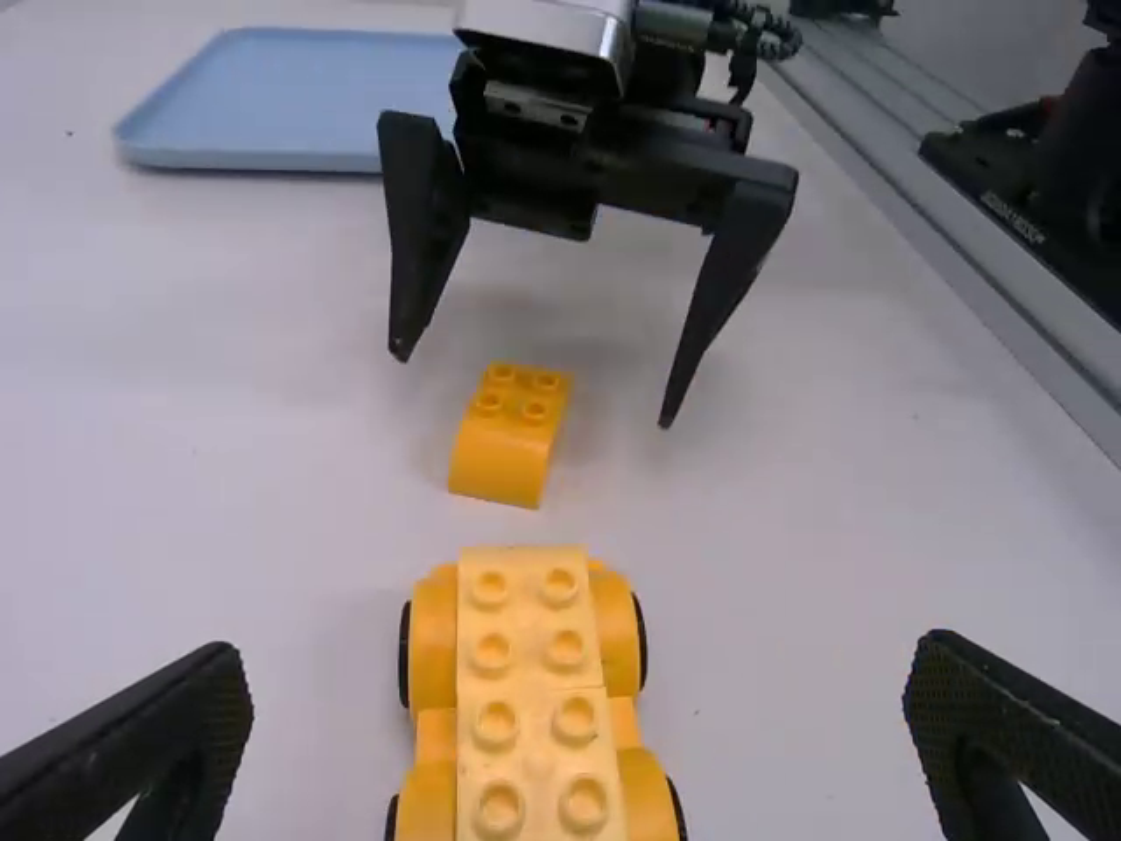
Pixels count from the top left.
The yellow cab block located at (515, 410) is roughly 3 centimetres across.
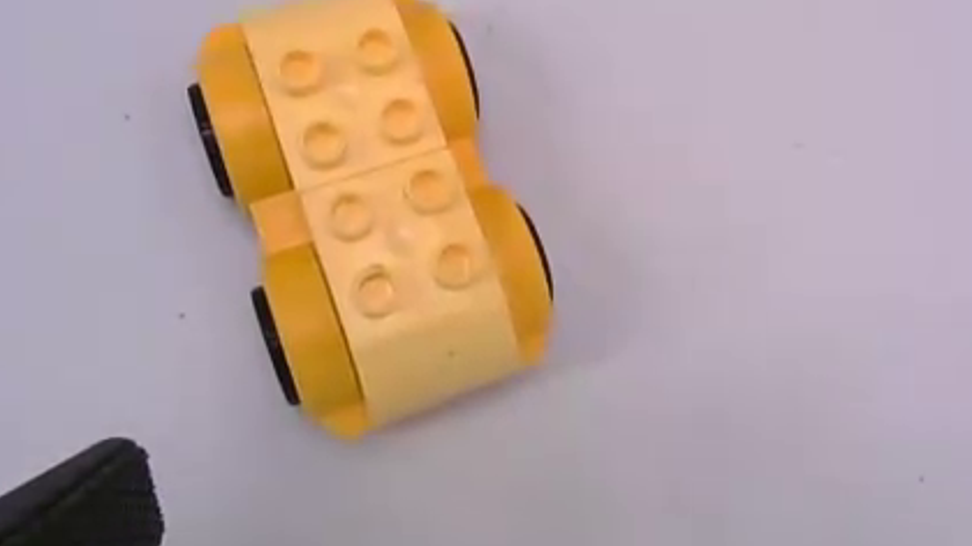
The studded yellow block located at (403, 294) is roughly 5 centimetres across.
